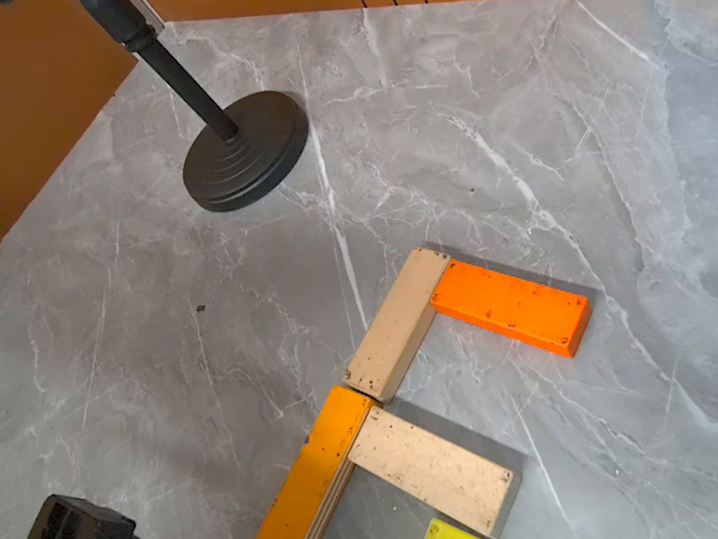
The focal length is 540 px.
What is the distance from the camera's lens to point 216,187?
0.481 m

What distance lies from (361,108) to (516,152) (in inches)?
6.16

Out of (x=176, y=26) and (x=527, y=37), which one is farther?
(x=176, y=26)

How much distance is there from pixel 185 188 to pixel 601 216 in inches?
14.60

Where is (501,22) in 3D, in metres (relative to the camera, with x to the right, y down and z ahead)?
(0.117, -0.187, 0.434)

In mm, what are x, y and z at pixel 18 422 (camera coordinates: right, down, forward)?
(-244, 109, 476)

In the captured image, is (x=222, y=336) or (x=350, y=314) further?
(x=222, y=336)

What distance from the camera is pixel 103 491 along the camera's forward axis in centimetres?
39.4

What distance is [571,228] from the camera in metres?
0.304

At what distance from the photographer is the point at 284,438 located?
0.339 meters

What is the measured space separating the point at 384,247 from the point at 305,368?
0.294 ft

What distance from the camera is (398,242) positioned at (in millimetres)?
371

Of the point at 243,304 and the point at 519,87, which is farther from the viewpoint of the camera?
the point at 243,304

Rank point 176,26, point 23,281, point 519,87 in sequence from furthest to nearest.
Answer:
point 176,26 → point 23,281 → point 519,87

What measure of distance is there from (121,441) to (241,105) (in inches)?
10.69

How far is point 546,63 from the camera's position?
384mm

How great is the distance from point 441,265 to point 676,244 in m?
0.135

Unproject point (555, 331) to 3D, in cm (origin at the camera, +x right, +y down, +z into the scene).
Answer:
(10.1, 3.0, 26.3)

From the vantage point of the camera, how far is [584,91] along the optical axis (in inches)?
13.90

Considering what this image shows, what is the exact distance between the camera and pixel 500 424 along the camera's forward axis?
269 mm

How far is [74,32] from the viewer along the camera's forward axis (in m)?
0.722

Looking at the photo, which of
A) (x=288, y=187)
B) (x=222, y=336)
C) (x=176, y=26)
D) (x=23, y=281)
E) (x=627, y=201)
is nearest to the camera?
(x=627, y=201)

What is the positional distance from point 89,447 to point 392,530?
244 mm
